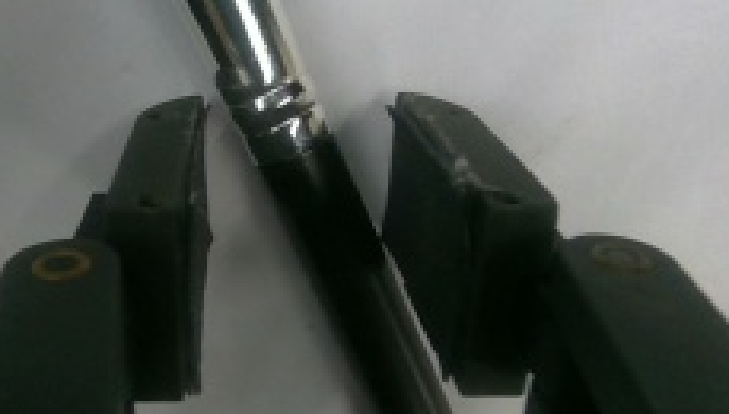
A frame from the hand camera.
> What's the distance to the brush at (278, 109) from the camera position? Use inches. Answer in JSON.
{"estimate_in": 3.3}
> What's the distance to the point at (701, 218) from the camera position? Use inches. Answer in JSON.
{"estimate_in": 4.7}
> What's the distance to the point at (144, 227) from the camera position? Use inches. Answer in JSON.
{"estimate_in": 2.7}
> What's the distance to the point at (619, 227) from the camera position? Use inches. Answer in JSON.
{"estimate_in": 4.6}
